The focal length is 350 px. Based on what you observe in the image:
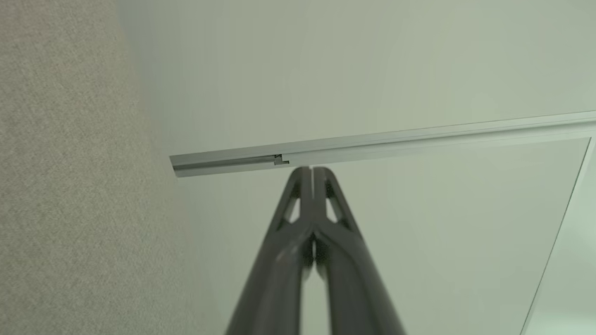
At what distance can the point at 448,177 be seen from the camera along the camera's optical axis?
59.0cm

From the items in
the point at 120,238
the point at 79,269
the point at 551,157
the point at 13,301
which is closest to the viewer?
the point at 13,301

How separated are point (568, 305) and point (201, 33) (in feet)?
3.284

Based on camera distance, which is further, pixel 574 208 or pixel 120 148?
pixel 574 208

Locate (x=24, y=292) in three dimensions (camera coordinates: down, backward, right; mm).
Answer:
(67, -197, -146)

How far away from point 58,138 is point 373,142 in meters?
0.420

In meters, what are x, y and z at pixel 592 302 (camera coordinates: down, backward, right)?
(0.329, -0.820, 0.706)

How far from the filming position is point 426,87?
0.490 metres

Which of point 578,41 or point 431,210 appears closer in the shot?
point 578,41

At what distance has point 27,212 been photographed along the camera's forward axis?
20.2 centimetres

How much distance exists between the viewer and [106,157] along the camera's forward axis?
0.284 meters

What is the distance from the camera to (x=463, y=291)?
2.587 feet

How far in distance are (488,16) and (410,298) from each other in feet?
2.031

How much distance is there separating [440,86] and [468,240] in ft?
1.151

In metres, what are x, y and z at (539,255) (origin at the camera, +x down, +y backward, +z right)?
(0.184, -0.717, 0.501)

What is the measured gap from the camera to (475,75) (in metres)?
0.476

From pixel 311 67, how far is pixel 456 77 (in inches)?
8.25

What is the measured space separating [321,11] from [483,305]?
2.519 feet

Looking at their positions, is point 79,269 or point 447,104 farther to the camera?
point 447,104

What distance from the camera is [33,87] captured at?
209 millimetres

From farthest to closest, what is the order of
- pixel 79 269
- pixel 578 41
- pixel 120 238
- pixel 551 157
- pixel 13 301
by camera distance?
pixel 551 157, pixel 578 41, pixel 120 238, pixel 79 269, pixel 13 301

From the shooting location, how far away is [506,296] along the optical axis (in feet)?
2.639

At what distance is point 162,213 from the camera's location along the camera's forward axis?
1.267ft
